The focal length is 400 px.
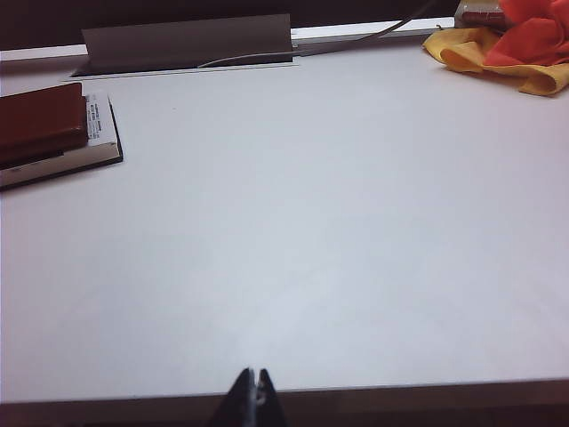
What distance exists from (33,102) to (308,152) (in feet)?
1.044

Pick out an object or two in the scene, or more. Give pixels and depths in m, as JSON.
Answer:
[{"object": "orange-and-yellow cloth", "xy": [511, 49], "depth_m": 0.545}]

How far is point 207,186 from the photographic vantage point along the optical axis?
0.382 metres

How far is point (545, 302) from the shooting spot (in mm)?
249

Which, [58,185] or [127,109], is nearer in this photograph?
[58,185]

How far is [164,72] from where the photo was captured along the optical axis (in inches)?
26.25

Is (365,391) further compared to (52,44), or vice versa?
(52,44)

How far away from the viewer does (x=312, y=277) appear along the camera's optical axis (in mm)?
279

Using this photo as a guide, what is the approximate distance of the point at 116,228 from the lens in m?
0.339

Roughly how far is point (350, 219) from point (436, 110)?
231 mm

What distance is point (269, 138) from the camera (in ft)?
1.481

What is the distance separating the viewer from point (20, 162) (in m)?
0.396

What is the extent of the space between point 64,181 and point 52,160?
0.078 ft

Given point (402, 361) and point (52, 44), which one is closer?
point (402, 361)

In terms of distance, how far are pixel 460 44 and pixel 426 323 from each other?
48.9 cm

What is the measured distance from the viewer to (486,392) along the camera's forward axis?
0.215 meters

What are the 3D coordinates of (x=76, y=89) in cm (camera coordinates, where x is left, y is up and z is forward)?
(25.5, 14.7, 48.6)

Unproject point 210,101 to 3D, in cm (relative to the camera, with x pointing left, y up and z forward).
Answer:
(10.8, 15.0, 55.1)
